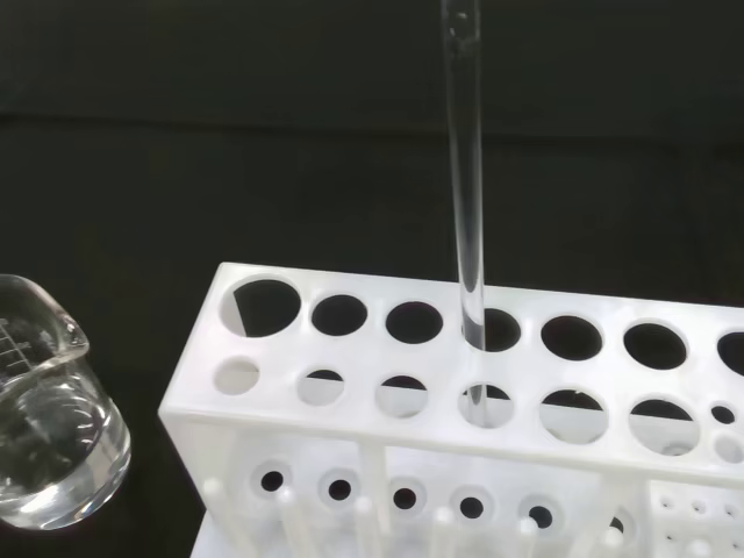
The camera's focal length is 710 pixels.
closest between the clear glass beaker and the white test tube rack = the white test tube rack
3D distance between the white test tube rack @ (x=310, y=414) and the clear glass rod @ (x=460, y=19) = 0.137 m
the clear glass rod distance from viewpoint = 0.157 m
